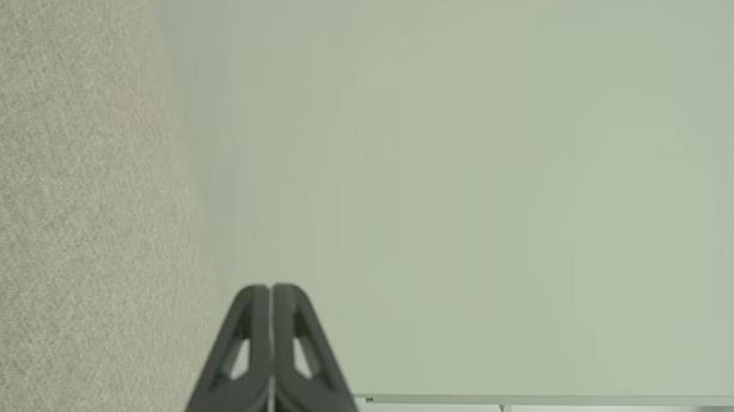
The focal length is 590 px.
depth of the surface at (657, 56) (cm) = 60.7
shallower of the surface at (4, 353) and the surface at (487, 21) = surface at (4, 353)
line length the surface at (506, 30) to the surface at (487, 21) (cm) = 2.1
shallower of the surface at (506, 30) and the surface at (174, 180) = surface at (174, 180)
